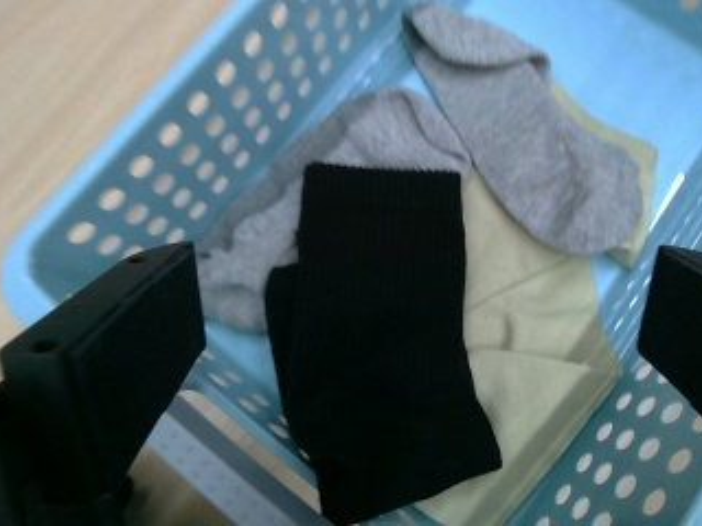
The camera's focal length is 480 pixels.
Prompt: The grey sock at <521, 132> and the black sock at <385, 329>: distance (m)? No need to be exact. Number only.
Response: 0.11

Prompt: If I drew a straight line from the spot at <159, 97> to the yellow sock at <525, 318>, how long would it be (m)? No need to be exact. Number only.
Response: 0.17

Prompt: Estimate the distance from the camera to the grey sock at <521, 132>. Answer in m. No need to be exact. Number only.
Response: 0.21

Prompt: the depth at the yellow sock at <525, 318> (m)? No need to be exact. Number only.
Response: 0.21

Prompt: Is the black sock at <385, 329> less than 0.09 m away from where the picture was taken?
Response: no

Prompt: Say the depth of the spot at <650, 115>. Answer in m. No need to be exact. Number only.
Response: 0.23

